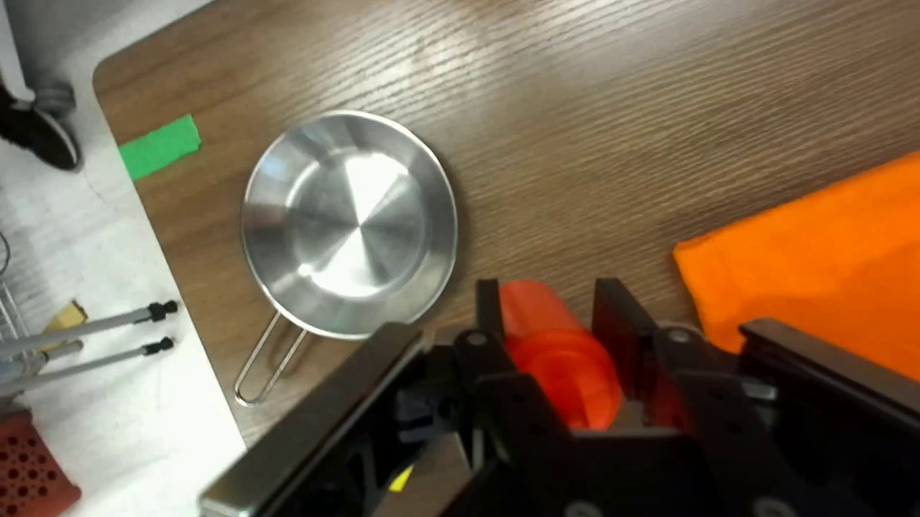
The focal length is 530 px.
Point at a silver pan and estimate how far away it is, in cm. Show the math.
Location: (352, 226)
Edges: (245, 256), (453, 264)
Size in the image = √((453 - 245)² + (264 - 256)²) = 208 px
Real size ≈ 13.4 cm
Distance = focal length × real size / size in the image = 530 × 13.4 / 208 = 34.1 cm
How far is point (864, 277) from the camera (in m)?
0.296
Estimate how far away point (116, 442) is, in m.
1.197
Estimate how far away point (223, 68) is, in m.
0.343
